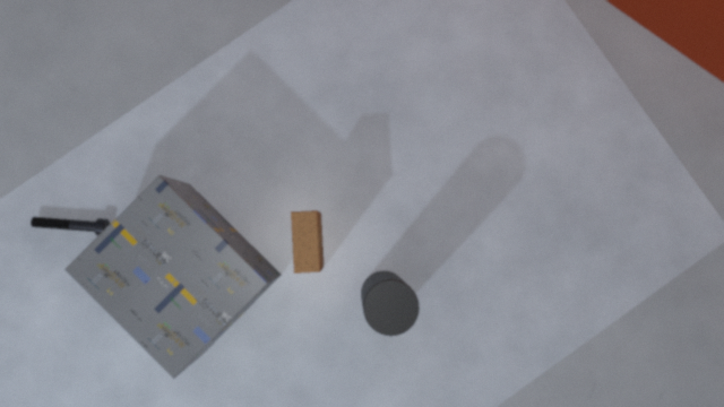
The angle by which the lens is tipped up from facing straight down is 3°.
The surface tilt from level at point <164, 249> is 0°.
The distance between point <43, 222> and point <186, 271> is 13.6 cm.
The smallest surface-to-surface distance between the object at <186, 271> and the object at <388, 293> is 5.8 cm.
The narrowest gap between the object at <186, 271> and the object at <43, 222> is 1.4 cm.
